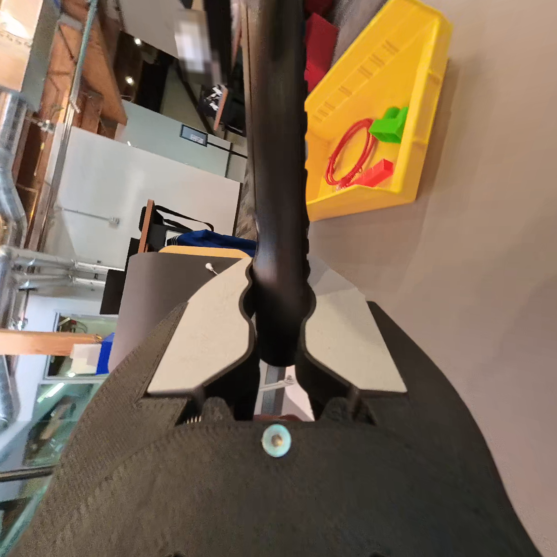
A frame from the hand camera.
Give me the range from the camera to the remote @ <276, 151>. No need to be exact. Tell me briefly.
The range from the camera to the remote @ <276, 151> is 3 inches.
i need the depth for point <544, 81>
No need to be exact. Tell me briefly.
The estimated depth of point <544, 81> from the camera is 8 inches.
How much distance lies between the remote @ <276, 151> and point <160, 226>, point to point? No need to be exact. Tell me briefly.
Point <160, 226> lies at a distance from the remote @ <276, 151> of about 69 inches.
Distance from camera to point <160, 226>: does it exceed 40 inches? Yes or no?
yes
What's the as-the-crow-flies distance from point <332, 33> to point <314, 240>? No need to be exact. Tell me briefly.
A straight line from point <332, 33> to point <314, 240> would be 104 inches long.
Tell which is farther away: point <365, 273> or point <332, 33>. Tell me briefly.
Between point <365, 273> and point <332, 33>, the more distant from the lens is point <332, 33>.
